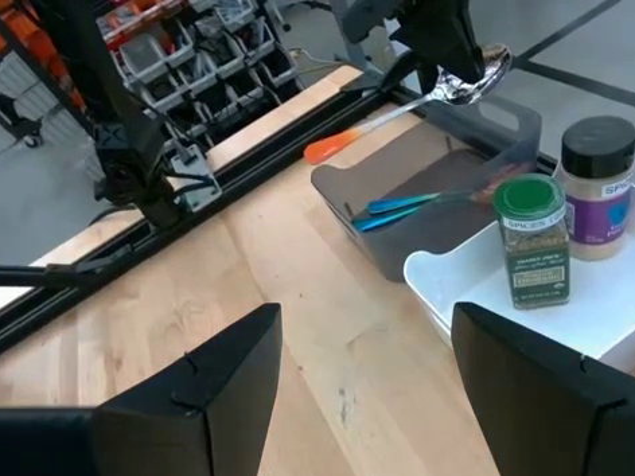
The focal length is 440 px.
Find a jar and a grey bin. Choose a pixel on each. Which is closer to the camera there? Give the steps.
Jar: pixel (598, 149), depth ~ 28.9 cm
Grey bin: pixel (445, 156), depth ~ 51.5 cm
Compare the depths: 28.9 < 51.5
Closer: jar
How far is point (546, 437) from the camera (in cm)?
6.9
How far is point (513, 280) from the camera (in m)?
0.327
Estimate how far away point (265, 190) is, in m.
0.617
